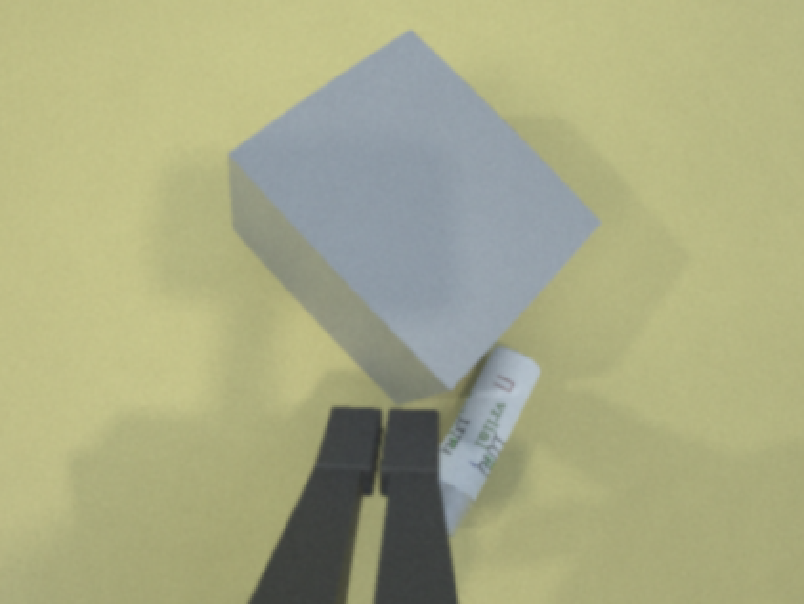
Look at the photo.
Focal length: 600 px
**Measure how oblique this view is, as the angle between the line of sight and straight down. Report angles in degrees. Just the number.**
19

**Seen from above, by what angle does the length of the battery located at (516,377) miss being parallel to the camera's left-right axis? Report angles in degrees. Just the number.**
59

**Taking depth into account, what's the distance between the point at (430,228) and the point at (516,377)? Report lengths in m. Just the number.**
0.051

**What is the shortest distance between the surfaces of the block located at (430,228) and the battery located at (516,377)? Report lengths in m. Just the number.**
0.007

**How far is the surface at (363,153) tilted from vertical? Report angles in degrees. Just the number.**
90

